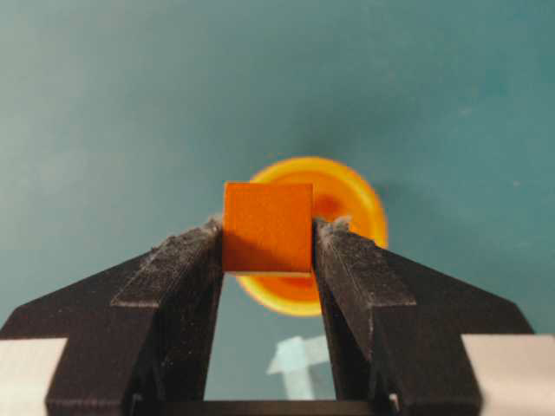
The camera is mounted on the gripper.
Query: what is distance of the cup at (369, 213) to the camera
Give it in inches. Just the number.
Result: 8.3
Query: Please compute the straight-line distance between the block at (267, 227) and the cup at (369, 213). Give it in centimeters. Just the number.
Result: 6.7
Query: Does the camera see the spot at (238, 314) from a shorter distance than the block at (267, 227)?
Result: No.
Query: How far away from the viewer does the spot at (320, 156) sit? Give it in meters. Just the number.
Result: 0.272
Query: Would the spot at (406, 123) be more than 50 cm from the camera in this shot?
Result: No.
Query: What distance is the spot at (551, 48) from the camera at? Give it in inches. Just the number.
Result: 10.6
